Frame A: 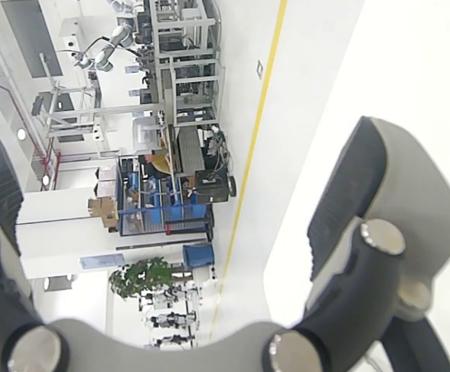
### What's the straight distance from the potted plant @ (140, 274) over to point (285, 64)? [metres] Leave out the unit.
4.94

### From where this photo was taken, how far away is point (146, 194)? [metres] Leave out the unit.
5.53

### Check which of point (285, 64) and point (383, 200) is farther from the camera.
point (285, 64)

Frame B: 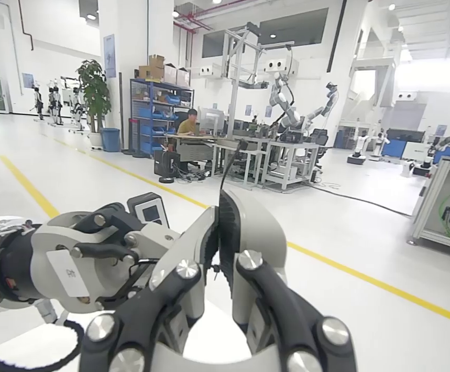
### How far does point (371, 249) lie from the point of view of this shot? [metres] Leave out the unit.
2.38

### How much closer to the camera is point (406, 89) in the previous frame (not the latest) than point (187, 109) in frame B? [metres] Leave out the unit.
4.88

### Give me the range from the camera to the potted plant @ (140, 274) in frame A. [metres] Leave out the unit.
6.20

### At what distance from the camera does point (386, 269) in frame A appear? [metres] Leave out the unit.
0.08

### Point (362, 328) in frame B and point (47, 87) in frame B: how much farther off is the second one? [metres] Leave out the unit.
5.20

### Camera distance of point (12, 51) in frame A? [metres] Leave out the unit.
6.20

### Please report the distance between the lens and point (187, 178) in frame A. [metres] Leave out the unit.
4.60

